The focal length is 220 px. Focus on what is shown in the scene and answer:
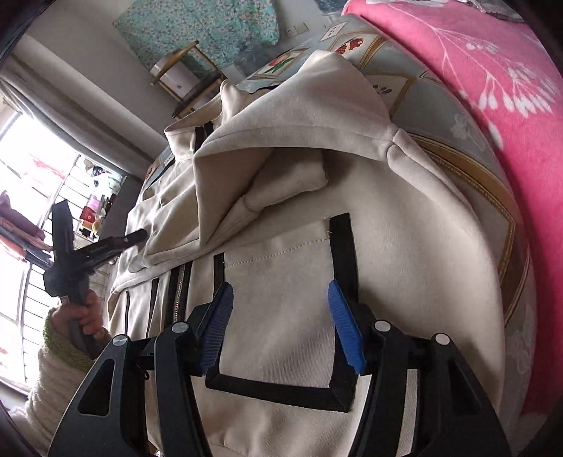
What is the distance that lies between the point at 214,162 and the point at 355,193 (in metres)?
0.102

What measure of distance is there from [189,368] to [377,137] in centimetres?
14.5

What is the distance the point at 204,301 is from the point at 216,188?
0.338 feet

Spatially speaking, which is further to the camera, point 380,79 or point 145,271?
point 145,271

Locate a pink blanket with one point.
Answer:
[493,88]

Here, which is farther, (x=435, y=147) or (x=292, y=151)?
(x=292, y=151)

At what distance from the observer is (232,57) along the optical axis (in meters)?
1.335

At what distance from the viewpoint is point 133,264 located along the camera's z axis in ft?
0.909

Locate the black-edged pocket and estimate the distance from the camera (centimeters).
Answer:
(281,316), 13.8 centimeters

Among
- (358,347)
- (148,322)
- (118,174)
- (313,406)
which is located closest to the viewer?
(358,347)

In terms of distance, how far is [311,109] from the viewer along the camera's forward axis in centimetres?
11.6

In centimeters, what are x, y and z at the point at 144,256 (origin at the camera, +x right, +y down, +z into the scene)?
(-16.5, 2.8, 22.7)

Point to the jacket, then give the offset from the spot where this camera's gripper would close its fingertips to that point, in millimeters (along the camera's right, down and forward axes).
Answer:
[404, 246], offset (70, -29, -21)

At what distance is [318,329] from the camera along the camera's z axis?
4.78 inches

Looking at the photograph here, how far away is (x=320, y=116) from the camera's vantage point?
115 mm

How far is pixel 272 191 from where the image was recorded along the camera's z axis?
16.5 centimetres

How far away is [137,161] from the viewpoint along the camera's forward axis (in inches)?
54.94

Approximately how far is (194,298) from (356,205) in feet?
0.551

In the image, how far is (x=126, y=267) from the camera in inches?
12.41

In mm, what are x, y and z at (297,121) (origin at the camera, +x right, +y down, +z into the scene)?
(12, -69, 120)
